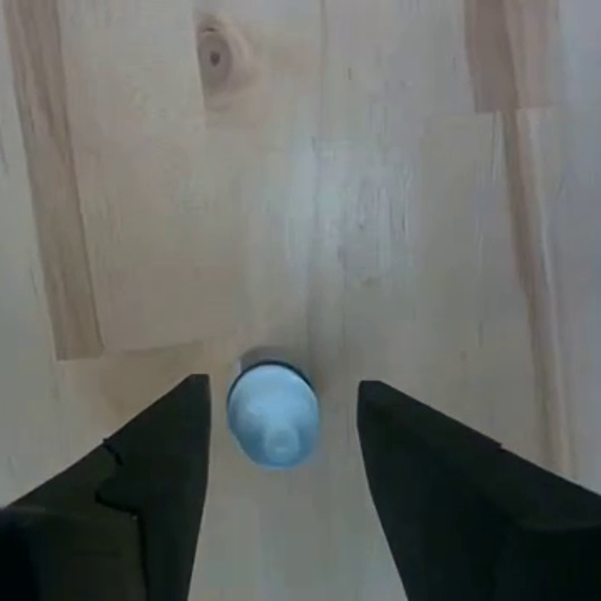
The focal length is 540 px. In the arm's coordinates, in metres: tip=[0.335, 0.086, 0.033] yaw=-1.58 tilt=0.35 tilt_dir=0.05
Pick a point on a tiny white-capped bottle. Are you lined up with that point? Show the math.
Tiny white-capped bottle: at (272, 414)
Going straight down, the gripper lands at: (286, 400)
Gap right in the image: about -0.003 m
Gap up in the image: about -0.002 m
Image right, in the arm's axes = (cos(yaw), sin(yaw)) = (cos(-1.58), sin(-1.58)) = (-0.009, -1.000)
Image up, in the arm's axes = (-sin(yaw), cos(yaw)) = (1.000, -0.009)
Move = gap right * image right + gap up * image up = -0.003 * (-0.009, -1.000) + (-0.002) * (1.000, -0.009) = (-0.002, 0.003) m
Goal = tip + move = (0.335, 0.086) + (-0.002, 0.003) = (0.333, 0.089) m
Distance to move = sqrt((-0.002)^2 + 0.003^2) = 0.004 m
Lined up (within 0.02 m)? 0.004 < 0.02, so yes
